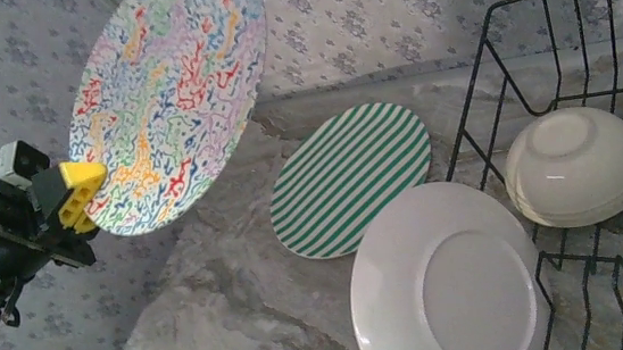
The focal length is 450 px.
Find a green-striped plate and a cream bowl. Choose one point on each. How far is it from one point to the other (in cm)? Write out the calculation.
Green-striped plate: pixel (367, 152), depth ≈ 62.1 cm
Cream bowl: pixel (578, 168), depth ≈ 36.0 cm
Gap across the image ≈ 14.5 cm
Depth gap = 62.1 - 36.0 = 26.1 cm
Distance = √(gap across the image² + depth gap²) = √(14.5² + 26.1²) = 29.9 cm
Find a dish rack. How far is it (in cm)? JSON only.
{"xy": [608, 265], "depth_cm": 38.7}
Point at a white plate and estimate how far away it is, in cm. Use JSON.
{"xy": [449, 305], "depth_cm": 33.2}
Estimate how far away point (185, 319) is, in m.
0.695
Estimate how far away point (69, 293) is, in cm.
74.3
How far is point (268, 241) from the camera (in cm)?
66.9
